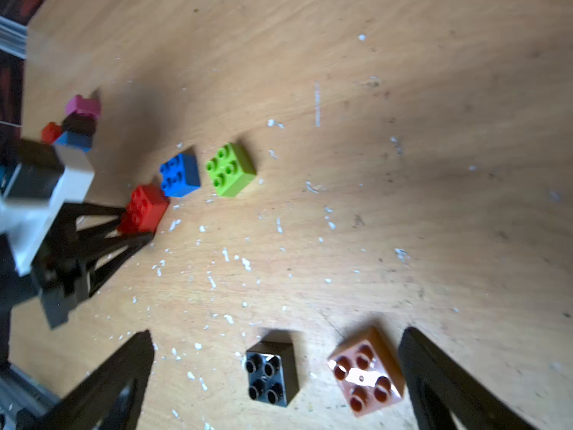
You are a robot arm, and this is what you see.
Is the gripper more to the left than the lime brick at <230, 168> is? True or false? false
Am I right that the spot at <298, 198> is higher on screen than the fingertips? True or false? True.
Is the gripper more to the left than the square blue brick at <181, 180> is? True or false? false
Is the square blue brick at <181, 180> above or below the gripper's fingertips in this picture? In the picture, the square blue brick at <181, 180> is above the gripper's fingertips.
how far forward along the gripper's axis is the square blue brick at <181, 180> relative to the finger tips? 16.5 centimeters in the pointing direction.
